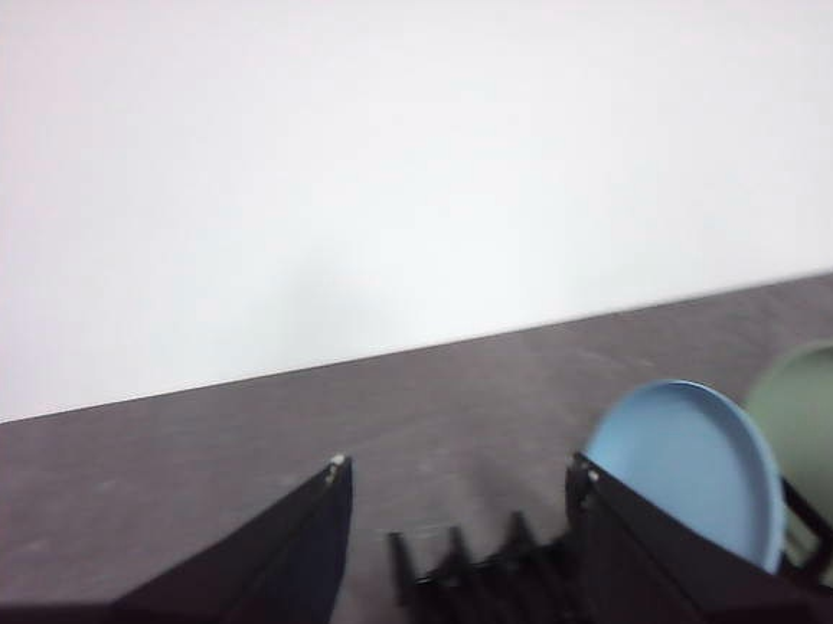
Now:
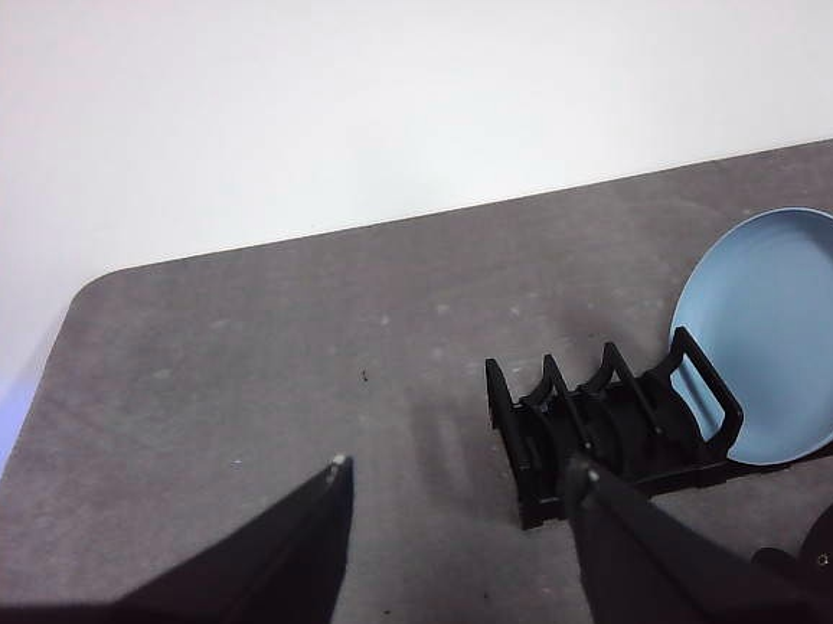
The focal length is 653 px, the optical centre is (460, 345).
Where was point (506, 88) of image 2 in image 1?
[417, 247]
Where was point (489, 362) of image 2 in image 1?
[393, 534]
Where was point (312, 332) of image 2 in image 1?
[207, 494]
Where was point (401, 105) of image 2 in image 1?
[313, 261]
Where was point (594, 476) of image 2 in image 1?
on the gripper
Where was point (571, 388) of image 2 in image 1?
[479, 559]
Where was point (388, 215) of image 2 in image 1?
[299, 363]
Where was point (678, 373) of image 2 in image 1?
hidden
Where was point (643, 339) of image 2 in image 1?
[552, 498]
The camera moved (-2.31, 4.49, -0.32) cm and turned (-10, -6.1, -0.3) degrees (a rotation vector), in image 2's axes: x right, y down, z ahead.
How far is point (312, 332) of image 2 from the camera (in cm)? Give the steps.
Match in image 1: (207, 494)
Lens distortion: small
Without the rotation = (207, 494) rotated by (10, 6.1, 0.3) degrees = (289, 373)
Parallax in y = 373 − 332 = 41 px
Pixels from centre = 373 − 345 = 28 px
Depth = (focal length × move down − pixels from centre × move ahead) ÷ parallax = (653 × 4.49 − 28 × (-0.32)) ÷ 41 = (2931.97 − (-8.96)) ÷ 41 = 2940.93 ÷ 41 = 71.7 cm
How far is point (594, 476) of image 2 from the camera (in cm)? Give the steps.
Match in image 1: it moves with the camera, so can't triangulate
Depth by eye ≈ 11.7 cm
